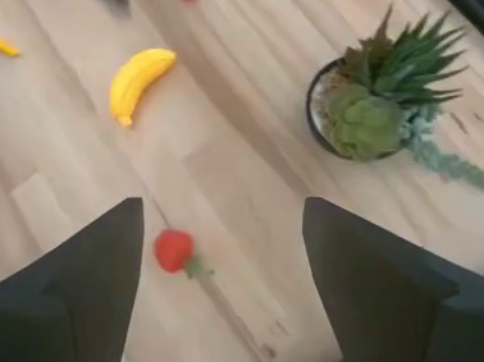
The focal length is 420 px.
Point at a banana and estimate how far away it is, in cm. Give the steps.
Location: (149, 64)
Edges: (112, 115), (158, 49)
Apparent span = sqrt((158 - 112)^2 + (115 - 49)^2) = 80 px
Actual span ≈ 8.8 cm
Depth = focal length * actual span / apparent span = 420 * 8.8 / 80 = 46.2 cm
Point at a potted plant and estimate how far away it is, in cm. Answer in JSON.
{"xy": [374, 99], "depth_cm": 36.0}
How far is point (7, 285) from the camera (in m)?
0.060
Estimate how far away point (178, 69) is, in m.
0.475
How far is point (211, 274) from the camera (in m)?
0.422
